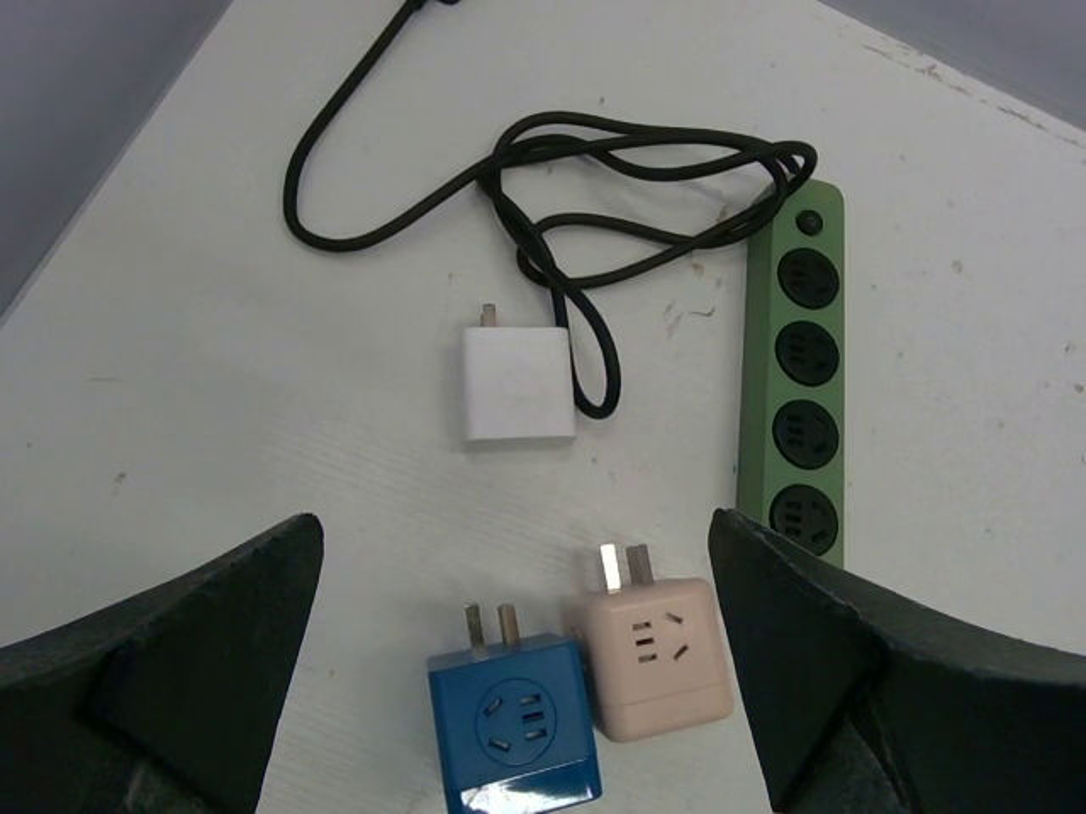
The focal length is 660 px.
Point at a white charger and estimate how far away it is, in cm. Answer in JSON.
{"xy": [518, 368], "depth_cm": 31.5}
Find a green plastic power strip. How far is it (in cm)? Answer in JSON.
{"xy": [793, 346], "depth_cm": 34.8}
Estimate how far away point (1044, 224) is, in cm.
44.6
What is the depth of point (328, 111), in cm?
35.9
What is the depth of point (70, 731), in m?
0.068
